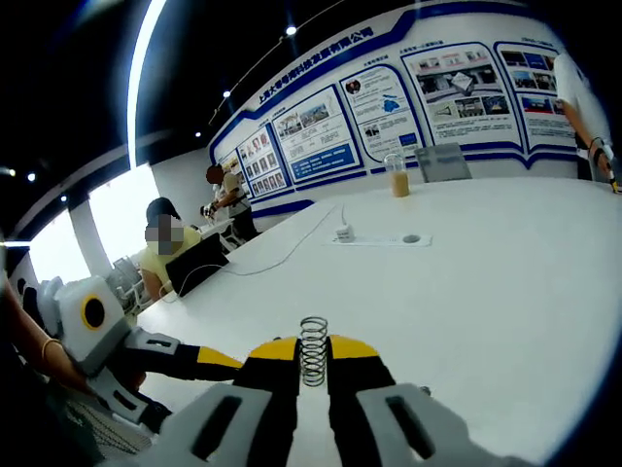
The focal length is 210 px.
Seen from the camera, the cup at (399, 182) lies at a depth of 0.72 m.
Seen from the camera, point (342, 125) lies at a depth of 2.08 m.
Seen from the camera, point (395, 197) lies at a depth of 0.78 m.
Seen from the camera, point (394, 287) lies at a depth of 0.30 m.
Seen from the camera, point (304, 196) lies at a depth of 3.02 m.
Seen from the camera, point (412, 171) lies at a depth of 1.87 m.
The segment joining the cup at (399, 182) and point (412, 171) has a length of 1.43 m.
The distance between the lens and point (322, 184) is 2.71 m.
